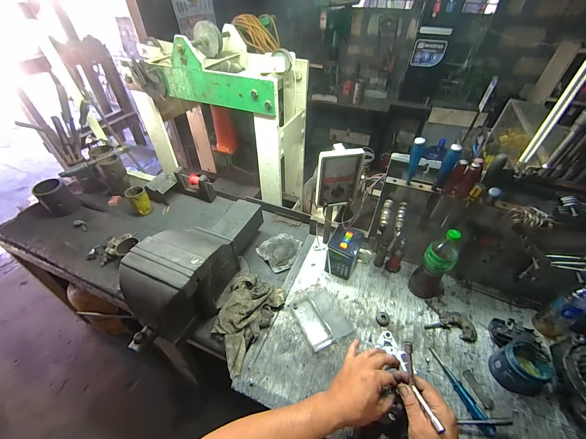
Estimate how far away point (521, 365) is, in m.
0.581
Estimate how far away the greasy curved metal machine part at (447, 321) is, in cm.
76.2
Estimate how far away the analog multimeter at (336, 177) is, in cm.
74.6
